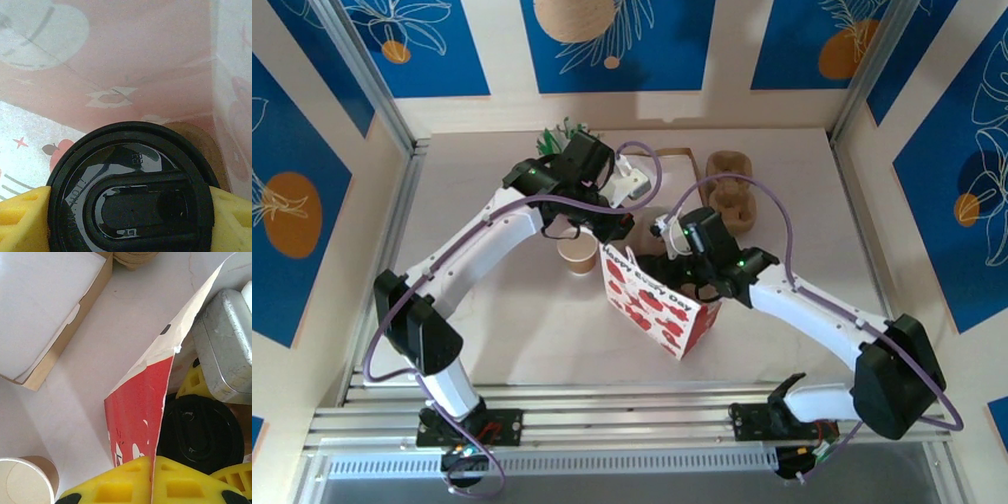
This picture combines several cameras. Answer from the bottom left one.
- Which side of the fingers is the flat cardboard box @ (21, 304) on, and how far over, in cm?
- 16.7 cm left, approximately.
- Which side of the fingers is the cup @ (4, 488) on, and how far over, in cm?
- 17.9 cm left, approximately.
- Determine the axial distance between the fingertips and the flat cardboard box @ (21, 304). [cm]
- 23.5 cm forward.
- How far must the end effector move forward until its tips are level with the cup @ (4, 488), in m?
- 0.121 m or so.
